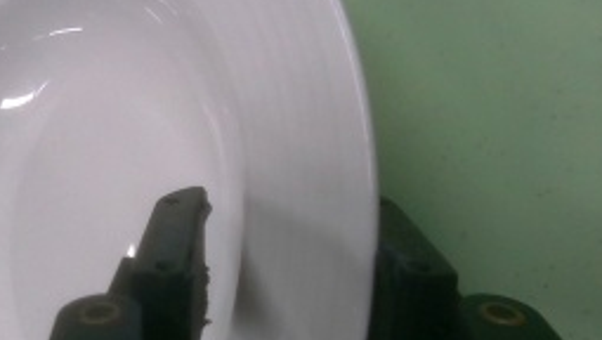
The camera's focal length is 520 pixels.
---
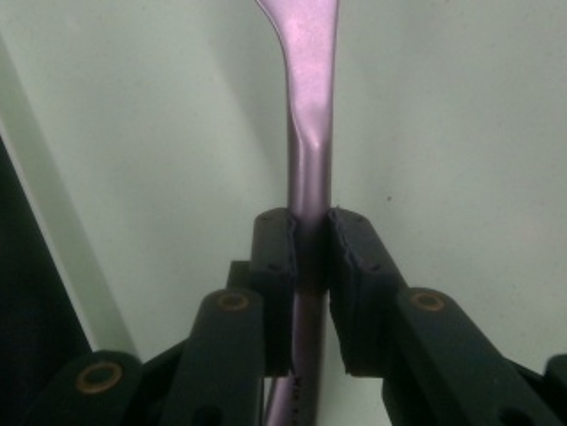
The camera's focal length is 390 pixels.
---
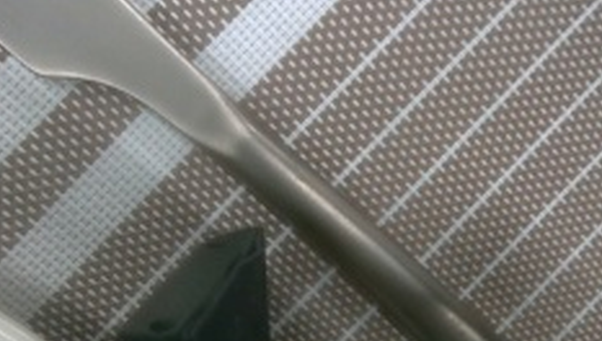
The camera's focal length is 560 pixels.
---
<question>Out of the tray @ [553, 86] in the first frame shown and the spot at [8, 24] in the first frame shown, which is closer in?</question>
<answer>the tray @ [553, 86] in the first frame shown</answer>
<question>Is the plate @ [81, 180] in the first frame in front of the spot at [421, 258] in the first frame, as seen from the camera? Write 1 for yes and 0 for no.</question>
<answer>0</answer>
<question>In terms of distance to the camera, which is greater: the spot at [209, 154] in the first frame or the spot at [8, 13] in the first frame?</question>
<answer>the spot at [8, 13] in the first frame</answer>
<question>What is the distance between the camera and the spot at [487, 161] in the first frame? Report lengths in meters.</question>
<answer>0.110 meters</answer>
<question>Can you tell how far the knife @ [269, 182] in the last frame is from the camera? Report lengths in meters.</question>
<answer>0.117 meters</answer>
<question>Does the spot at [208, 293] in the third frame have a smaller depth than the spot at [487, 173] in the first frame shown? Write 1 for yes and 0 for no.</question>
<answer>1</answer>
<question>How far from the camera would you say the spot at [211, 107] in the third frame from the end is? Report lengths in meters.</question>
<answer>0.119 meters</answer>
